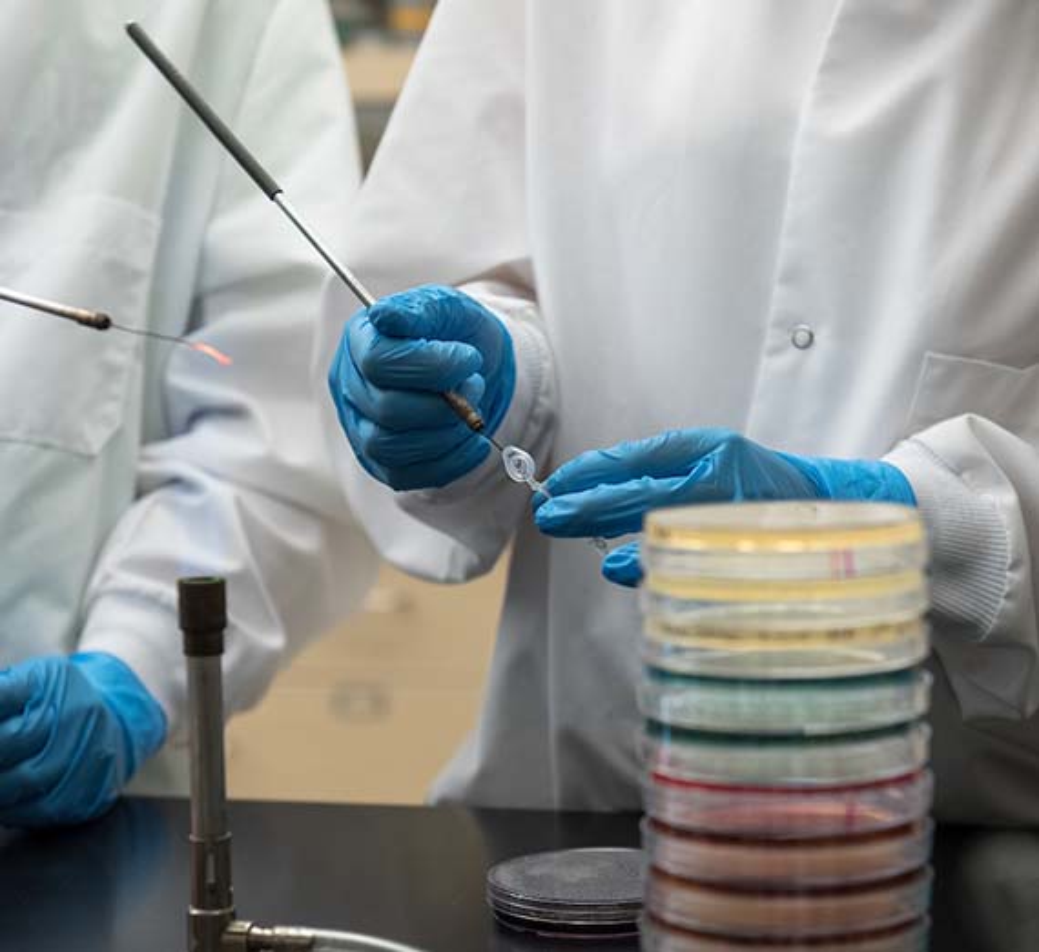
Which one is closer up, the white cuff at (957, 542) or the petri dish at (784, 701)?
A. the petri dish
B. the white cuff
A.
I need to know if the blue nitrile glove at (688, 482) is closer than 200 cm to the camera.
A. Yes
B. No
A.
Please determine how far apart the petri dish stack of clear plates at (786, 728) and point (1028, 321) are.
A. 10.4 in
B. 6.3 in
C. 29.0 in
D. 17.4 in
D.
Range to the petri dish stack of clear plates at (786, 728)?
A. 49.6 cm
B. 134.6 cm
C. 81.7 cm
C.
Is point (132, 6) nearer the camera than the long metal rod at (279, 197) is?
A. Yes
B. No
B.
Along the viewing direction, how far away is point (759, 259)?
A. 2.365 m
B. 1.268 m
B.
